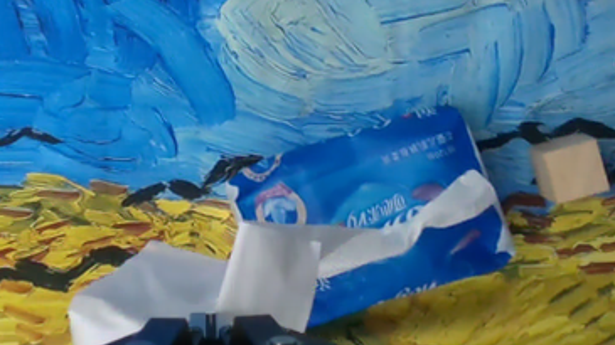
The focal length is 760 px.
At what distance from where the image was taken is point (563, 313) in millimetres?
486

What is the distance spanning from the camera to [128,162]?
1.512 ft

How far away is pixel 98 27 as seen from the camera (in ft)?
1.47

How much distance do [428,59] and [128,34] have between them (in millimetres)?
181

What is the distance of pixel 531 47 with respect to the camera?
46.3 centimetres

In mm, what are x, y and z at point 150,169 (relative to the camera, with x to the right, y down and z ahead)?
(-96, -2, 462)

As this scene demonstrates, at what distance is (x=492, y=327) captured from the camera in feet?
1.59

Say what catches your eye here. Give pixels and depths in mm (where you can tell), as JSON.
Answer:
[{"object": "blue-and-white tissue packet", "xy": [379, 201], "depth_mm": 422}, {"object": "white napkin", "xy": [236, 276]}]

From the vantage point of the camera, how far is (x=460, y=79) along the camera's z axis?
0.46 metres

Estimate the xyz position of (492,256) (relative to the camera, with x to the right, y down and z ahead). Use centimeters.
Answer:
(10.3, 4.7, 44.9)

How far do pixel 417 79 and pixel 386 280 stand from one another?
12.0 centimetres

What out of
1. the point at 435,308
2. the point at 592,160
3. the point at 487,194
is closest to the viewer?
the point at 487,194

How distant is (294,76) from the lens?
45.8 centimetres

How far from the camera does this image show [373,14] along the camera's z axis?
45.5 cm

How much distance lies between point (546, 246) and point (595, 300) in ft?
0.14

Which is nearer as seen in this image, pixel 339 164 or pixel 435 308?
pixel 339 164

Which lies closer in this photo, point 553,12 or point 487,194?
point 487,194

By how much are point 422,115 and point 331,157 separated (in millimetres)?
58
